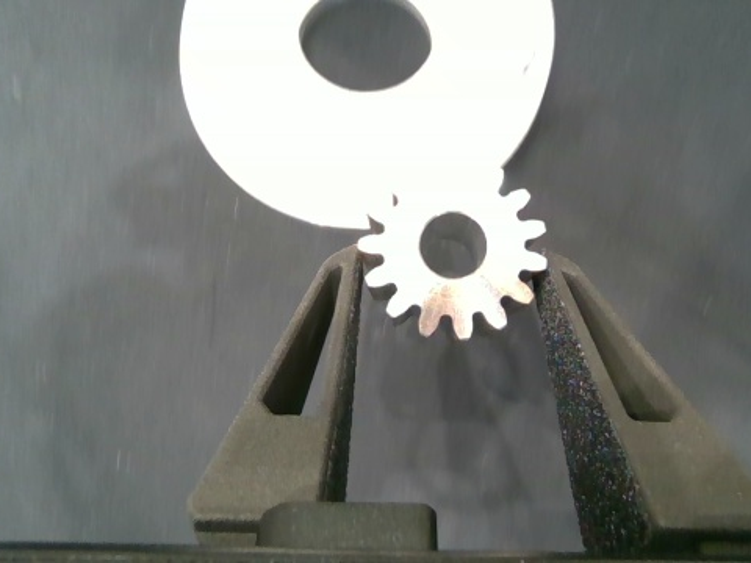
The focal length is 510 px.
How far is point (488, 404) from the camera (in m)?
0.18
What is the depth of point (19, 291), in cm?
18.4
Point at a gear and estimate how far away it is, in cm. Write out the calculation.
Position in the image: (438, 221)
Edges: (374, 268), (545, 261)
Size in pixels = √((545 − 374)² + (268 − 261)²) = 171 px
Real size ≈ 3.7 cm
Depth = focal length × real size ÷ size in pixels = 510 × 3.7 ÷ 171 = 11.0 cm
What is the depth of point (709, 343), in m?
0.18
